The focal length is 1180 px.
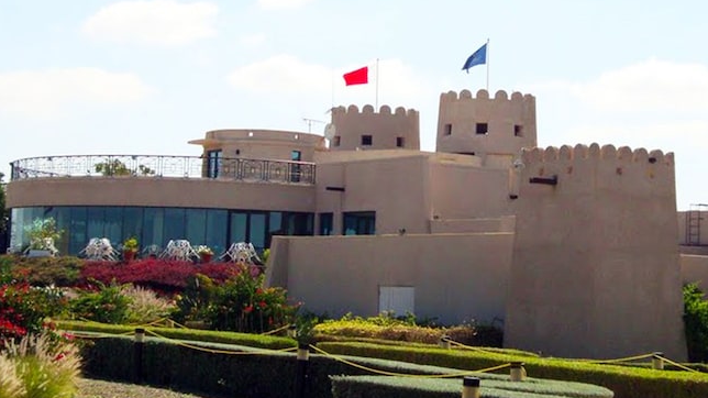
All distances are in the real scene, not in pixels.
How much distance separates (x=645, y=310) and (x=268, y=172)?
74.1ft

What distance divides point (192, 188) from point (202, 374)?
944 inches

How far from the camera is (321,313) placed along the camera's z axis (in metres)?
32.6

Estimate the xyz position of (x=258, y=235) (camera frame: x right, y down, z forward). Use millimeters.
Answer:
(-3518, 1367, 43869)

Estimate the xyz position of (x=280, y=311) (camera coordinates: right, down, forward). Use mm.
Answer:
(-1667, 2573, 26955)

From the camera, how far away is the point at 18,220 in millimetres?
47619

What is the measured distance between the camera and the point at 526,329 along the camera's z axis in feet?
81.5

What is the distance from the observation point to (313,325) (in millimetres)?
26087

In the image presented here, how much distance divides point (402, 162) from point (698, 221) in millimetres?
9569

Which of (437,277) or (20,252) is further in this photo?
(20,252)

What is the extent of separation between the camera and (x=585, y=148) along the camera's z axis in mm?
24688

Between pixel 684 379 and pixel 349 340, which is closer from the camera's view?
pixel 684 379

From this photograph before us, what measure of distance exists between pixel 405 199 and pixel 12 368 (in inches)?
988

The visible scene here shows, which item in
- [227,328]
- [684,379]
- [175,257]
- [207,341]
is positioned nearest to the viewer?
[684,379]

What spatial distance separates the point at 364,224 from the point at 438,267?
38.6 ft

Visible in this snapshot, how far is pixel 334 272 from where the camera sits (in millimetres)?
32529

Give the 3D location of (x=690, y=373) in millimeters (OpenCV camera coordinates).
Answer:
(4805, 2483, 16597)

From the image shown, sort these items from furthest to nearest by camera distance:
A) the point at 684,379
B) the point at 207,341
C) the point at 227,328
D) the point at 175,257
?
the point at 175,257 > the point at 227,328 > the point at 207,341 > the point at 684,379

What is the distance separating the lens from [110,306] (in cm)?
2898

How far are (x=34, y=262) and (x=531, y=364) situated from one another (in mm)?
28354

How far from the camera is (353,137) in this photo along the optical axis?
4745 centimetres

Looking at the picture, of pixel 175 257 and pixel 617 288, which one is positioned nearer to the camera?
pixel 617 288

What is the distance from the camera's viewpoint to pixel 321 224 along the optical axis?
43384mm
